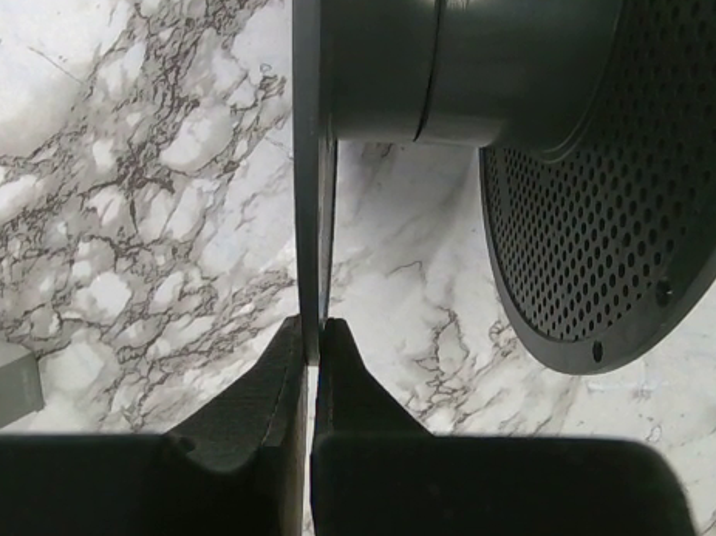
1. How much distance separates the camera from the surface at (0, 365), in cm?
around 28.4 cm
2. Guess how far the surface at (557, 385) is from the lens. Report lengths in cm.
around 28.5 cm
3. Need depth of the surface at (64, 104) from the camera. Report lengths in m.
around 0.285 m
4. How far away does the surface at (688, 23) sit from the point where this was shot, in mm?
around 107 mm
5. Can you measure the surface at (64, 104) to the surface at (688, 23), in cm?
around 27.0 cm
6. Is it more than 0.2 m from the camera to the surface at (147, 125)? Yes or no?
yes
